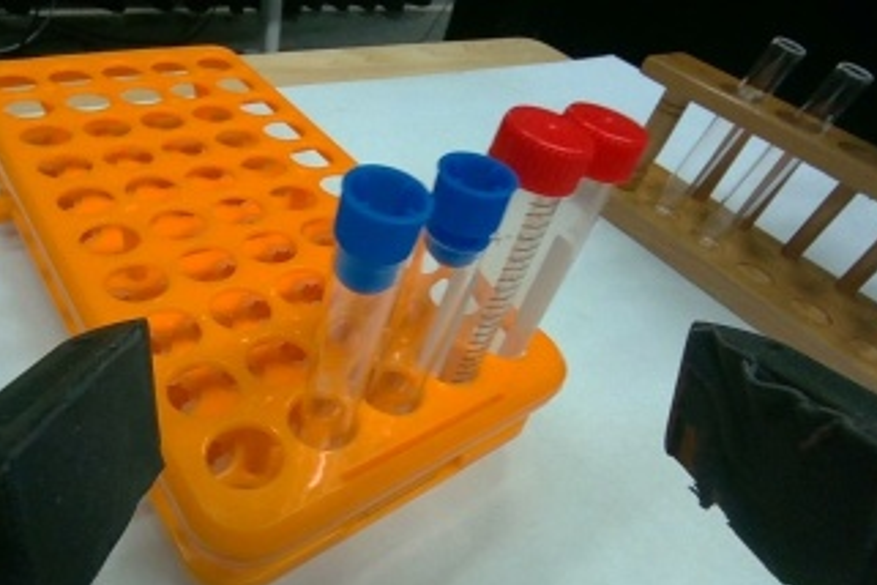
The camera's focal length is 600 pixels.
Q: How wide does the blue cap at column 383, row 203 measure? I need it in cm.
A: 1.4 cm
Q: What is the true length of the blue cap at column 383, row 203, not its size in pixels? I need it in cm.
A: 2.3 cm
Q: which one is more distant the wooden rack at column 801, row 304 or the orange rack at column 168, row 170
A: the wooden rack
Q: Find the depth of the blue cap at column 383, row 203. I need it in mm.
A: 106 mm
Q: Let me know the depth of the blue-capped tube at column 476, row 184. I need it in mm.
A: 120 mm
